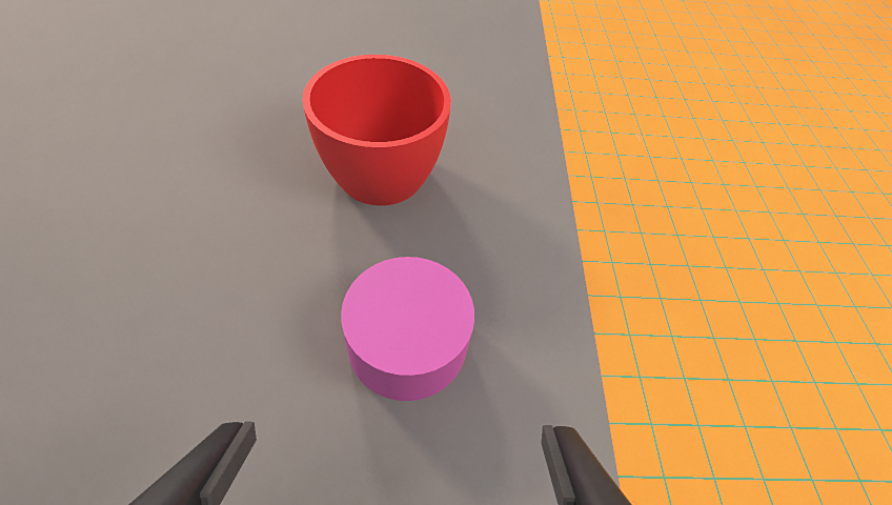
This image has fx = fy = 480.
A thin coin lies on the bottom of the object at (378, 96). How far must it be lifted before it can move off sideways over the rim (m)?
0.036
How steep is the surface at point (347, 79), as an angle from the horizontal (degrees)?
87
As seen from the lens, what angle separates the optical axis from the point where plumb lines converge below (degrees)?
36
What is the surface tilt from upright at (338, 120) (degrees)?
13
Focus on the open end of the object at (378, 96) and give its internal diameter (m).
0.050
